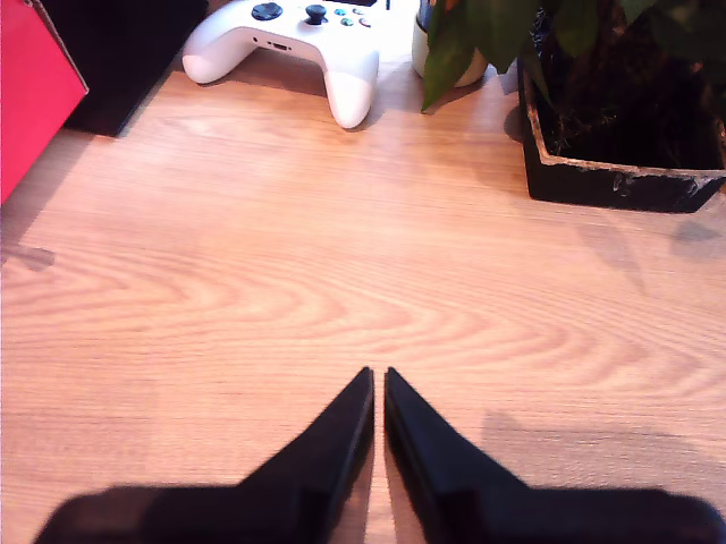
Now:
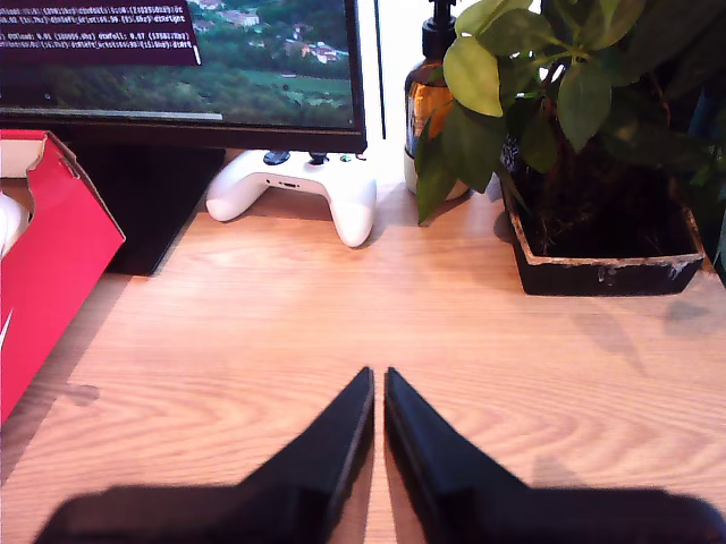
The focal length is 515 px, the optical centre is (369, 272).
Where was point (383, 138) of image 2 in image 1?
[388, 9]
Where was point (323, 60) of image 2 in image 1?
out of view
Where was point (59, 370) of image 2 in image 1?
[11, 229]
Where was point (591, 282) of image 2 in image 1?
[604, 191]
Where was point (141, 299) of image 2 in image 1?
[104, 162]
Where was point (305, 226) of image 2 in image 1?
[294, 99]
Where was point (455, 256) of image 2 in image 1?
[458, 150]
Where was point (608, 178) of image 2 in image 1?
[640, 77]
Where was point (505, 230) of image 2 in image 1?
[516, 127]
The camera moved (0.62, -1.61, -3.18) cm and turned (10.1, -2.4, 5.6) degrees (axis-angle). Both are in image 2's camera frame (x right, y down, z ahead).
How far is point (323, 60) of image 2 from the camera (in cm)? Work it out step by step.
Match in image 1: out of view, so can't triangulate
Estimated depth ≈ 31.0 cm
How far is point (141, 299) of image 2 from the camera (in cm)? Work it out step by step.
Match in image 1: (104, 162)
Lens distortion: small
With the camera's turn undone = (104, 162) rotated by (-10.1, 2.4, -5.6) degrees = (130, 280)
Disparity in y = 280 - 299 = -19 px
Pixels from centre = 280 - 272 = 8 px
Depth = (focal length * move down - pixels from centre * move ahead) / disparity = (515 * (-1.61) - 8 * (-3.18)) / (-19) = (-829.15 - (-25.44)) / (-19) = -803.71 / (-19) = 42.3 cm
